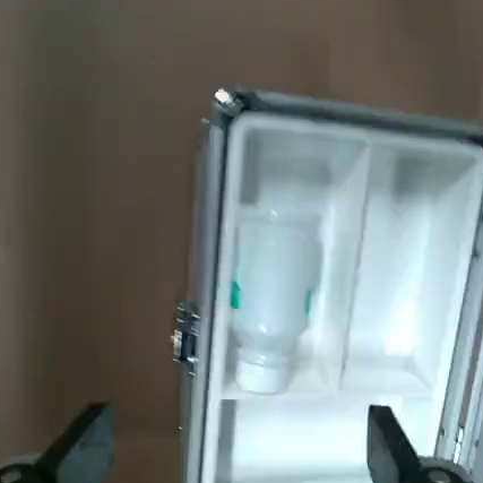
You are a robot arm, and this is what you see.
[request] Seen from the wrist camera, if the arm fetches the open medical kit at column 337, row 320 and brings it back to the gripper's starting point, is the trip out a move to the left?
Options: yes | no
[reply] no
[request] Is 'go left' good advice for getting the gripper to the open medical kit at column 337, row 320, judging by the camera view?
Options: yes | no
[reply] no
